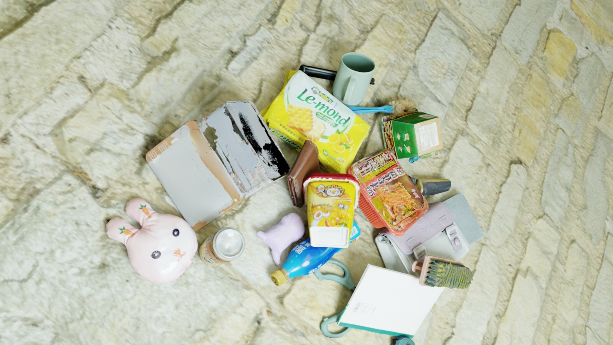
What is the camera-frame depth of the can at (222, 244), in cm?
79.9
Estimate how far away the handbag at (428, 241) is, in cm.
102.5
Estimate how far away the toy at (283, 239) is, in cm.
90.5
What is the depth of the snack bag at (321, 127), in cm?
99.3
